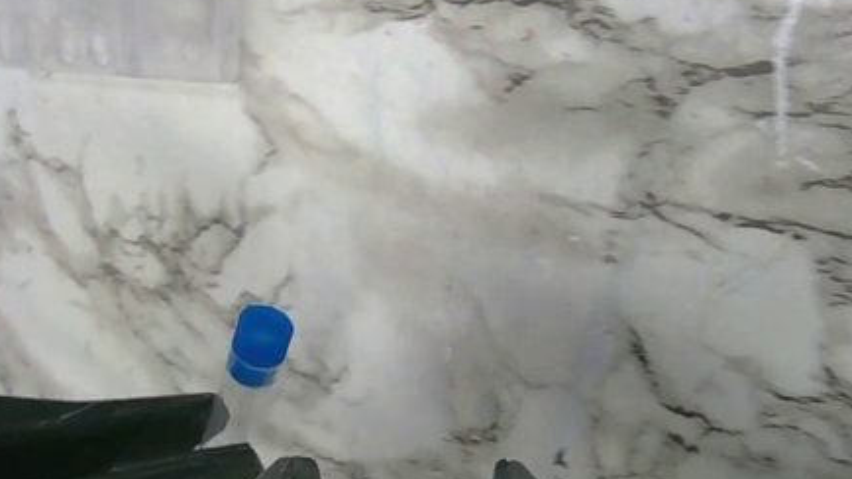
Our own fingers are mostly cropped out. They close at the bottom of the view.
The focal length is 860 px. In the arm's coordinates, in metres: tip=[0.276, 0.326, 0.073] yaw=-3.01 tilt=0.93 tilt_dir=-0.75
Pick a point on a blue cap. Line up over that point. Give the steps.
Blue cap: pixel (266, 328)
Going straight down, the gripper lands at: (579, 411)
Offset right in the picture ≈ -0.054 m
Offset up in the picture ≈ 0.019 m
Picture right, in the arm's axes = (cos(yaw), sin(yaw)) = (cos(-3.01), sin(-3.01)) = (-0.991, -0.131)
Picture up, in the arm's axes = (-sin(yaw), cos(yaw)) = (0.131, -0.991)
Move = offset right × picture right + offset up × picture up = -0.054 × (-0.991, -0.131) + 0.019 × (0.131, -0.991) = (0.056, -0.012) m
Goal = tip + move = (0.276, 0.326) + (0.056, -0.012) = (0.332, 0.314) m
Length of the move = √(0.056² + (-0.012)²) = 0.057 m
Lined up to begin with (within 0.02 m)? 0.057 ≥ 0.02, so no
